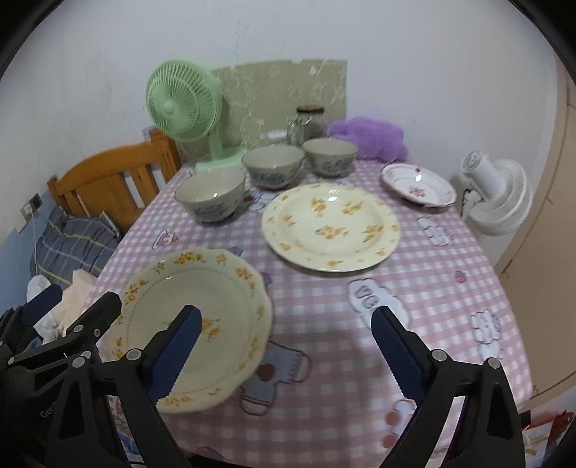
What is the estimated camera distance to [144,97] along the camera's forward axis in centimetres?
49.5

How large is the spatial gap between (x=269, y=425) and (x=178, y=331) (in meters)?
0.155

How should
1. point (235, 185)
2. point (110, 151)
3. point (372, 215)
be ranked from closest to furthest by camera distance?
point (372, 215)
point (235, 185)
point (110, 151)

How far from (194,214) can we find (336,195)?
0.797ft

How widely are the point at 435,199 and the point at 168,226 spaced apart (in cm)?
56.0

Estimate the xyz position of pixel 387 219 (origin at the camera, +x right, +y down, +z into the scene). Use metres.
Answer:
(0.154, -0.041, 0.312)

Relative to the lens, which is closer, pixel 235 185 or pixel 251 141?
pixel 235 185

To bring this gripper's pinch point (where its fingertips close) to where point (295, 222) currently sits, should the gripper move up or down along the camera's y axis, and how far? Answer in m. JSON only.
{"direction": "up", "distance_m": 0.075}

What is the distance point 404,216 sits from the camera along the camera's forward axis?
36.4cm

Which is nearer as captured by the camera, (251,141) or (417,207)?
(417,207)

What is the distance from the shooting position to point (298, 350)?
0.714 ft

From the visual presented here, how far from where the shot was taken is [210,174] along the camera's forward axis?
0.393 metres

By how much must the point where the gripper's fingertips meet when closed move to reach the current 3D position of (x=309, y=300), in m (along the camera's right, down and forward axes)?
(0.026, 0.028, 0.132)

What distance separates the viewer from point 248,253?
1.064ft

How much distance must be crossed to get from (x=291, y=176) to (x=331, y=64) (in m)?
0.385

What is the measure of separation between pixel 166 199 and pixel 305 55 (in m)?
0.530

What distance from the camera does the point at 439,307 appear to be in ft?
0.755

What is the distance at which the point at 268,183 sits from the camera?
41.3cm

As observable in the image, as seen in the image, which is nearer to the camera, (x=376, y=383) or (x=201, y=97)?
(x=376, y=383)

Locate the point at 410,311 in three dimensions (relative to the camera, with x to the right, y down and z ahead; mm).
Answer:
(153, 79, 234)

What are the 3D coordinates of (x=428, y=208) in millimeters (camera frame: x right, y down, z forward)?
(287, -77, 379)

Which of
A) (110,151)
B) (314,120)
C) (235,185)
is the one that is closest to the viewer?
(235,185)

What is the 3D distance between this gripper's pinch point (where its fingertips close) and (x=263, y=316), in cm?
9.6

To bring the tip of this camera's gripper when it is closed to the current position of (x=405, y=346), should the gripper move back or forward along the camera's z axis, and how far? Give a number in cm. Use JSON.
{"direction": "back", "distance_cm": 5.5}

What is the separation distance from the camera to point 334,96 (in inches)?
20.36

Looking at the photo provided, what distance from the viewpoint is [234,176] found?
38.3cm

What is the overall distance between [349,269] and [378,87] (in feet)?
1.868
